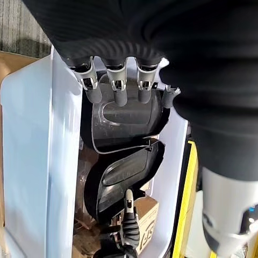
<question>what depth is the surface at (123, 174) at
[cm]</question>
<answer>38 centimetres.</answer>
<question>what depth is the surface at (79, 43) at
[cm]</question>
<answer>8 centimetres.</answer>
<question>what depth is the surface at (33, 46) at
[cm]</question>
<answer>56 centimetres.</answer>
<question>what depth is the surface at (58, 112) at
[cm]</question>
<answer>17 centimetres.</answer>
